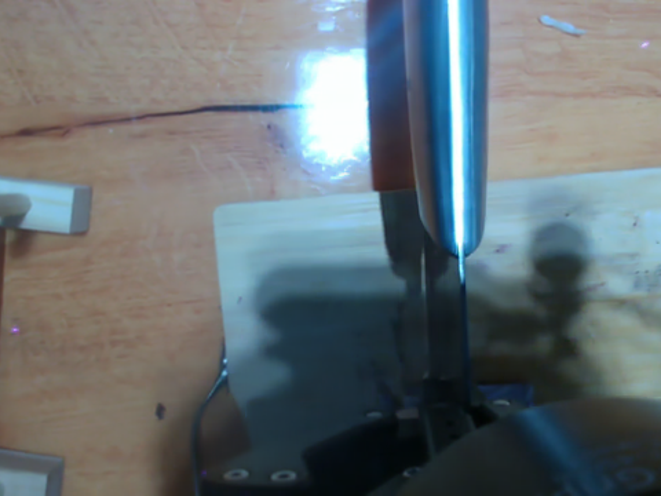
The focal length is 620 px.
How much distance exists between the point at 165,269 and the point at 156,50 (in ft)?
0.314

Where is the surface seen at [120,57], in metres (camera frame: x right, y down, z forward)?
(-0.091, -0.083, 0.273)

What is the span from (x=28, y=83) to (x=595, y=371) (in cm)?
27.6

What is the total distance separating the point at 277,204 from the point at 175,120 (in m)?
0.059

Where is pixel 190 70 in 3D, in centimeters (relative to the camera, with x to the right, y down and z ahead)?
(-6.1, -7.7, 27.4)

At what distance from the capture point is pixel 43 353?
283mm

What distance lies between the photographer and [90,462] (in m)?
0.288

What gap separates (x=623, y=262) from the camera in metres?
0.266

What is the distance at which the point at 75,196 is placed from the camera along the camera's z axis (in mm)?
260

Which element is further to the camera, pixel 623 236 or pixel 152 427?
pixel 152 427

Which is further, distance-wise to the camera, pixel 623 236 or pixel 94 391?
pixel 94 391

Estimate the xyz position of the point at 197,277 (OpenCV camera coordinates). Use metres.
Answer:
(-0.060, 0.013, 0.281)

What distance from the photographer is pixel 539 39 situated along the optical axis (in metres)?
0.274

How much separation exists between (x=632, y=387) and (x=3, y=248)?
28.3 centimetres

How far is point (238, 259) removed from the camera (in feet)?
0.865

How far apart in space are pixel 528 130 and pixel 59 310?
0.224 m

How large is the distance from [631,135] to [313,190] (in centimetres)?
14.4

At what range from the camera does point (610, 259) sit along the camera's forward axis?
26.6cm

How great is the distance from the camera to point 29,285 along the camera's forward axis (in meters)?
0.281

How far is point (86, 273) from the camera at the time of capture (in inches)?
11.05
